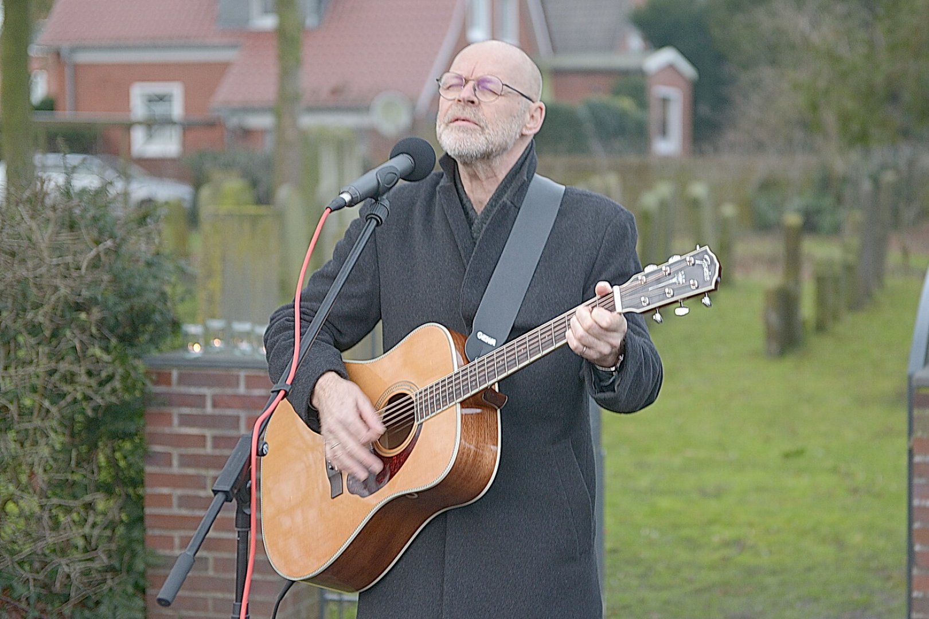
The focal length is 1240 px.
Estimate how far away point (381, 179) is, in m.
3.15
